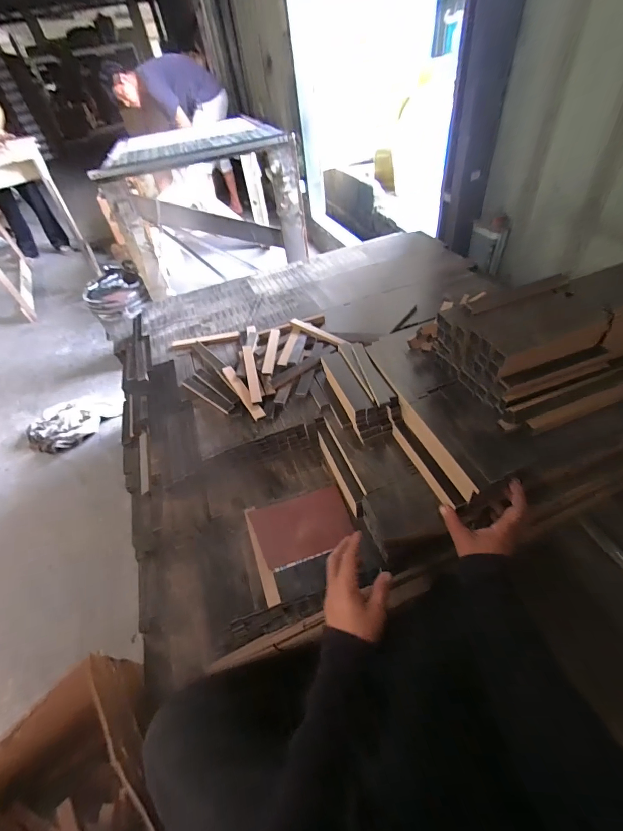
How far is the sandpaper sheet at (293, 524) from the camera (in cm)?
59.2
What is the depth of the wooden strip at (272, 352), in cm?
77.9
